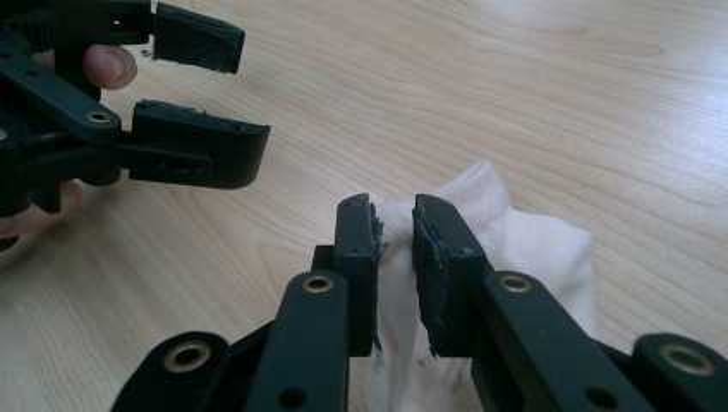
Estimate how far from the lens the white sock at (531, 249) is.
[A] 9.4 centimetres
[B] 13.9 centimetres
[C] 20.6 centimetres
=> [B] 13.9 centimetres
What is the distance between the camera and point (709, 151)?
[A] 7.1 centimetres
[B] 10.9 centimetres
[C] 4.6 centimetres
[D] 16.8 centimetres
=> [D] 16.8 centimetres
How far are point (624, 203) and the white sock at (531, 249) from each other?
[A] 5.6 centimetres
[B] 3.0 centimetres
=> [A] 5.6 centimetres
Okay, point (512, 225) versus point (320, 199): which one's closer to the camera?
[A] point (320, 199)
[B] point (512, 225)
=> [B] point (512, 225)
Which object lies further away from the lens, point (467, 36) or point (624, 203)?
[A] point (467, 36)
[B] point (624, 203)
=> [A] point (467, 36)
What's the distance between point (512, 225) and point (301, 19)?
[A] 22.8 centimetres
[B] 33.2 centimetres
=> [A] 22.8 centimetres
